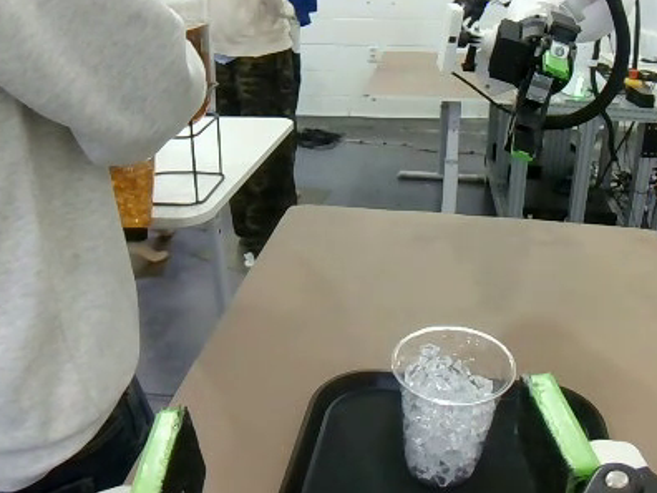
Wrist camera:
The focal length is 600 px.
1. From the camera's point of view, is the spot at pixel <22, 138> or the spot at pixel <593, 213> farther away?
The spot at pixel <593, 213>
2. Let me check the distance from the iced cup at <448, 405> to the spot at pixel <593, 213>. I need it in meters.
2.69 meters
3. Okay, the iced cup at <448, 405> versus the spot at pixel <533, 228>: which one's closer to the camera?
The iced cup at <448, 405>
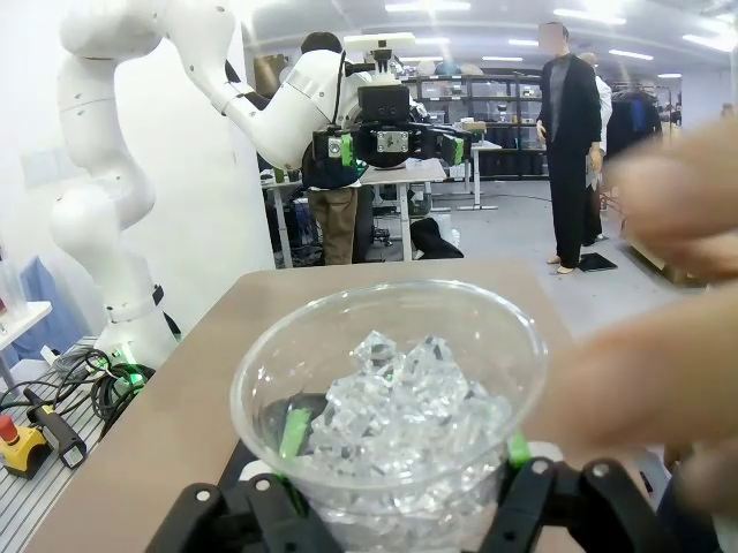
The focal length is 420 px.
4. From the camera's point of view, is the spot at pixel <339, 19> or the spot at pixel <559, 40> farther away?
The spot at pixel <339, 19>
5. Let me check the distance from the spot at pixel <220, 278> to the spot at pixel <19, 370>. I need it in meters.
1.01 meters
6. Okay, the spot at pixel <468, 60> versus the spot at pixel <70, 467>: which one's closer to the camera?
The spot at pixel <70, 467>
